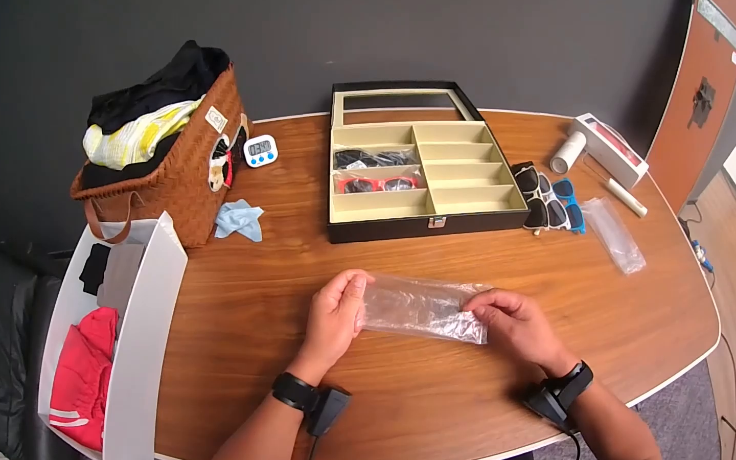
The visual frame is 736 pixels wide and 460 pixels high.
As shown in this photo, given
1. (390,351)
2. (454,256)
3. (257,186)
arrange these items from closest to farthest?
1. (390,351)
2. (454,256)
3. (257,186)

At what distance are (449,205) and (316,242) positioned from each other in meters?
0.22

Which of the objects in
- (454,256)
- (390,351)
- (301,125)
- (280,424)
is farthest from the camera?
(301,125)

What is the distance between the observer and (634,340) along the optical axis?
0.36m

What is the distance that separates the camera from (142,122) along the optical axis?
0.40 metres

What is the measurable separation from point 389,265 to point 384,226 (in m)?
0.06

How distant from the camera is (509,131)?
26.81 inches

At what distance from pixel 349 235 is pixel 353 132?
23.1 cm

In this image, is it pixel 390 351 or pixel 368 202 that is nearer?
pixel 390 351

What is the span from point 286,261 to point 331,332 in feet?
0.59

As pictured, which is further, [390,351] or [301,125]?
[301,125]

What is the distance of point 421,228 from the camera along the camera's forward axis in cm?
49.1

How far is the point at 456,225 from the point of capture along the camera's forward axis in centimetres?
50.0

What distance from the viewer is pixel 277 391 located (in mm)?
326

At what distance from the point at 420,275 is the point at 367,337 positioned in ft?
0.41

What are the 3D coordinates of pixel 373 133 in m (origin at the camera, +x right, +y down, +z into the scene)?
(0.009, -0.191, 0.609)

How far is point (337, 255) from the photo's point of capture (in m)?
0.49

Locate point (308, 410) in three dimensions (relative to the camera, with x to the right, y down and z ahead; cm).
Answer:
(-7.3, 21.6, 32.8)

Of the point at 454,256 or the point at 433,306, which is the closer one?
the point at 433,306

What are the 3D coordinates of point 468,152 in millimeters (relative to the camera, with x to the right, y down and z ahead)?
(195, -152, 580)

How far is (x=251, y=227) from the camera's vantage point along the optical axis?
20.64 inches

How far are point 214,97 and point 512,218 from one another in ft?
1.90

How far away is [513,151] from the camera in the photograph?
63.7cm
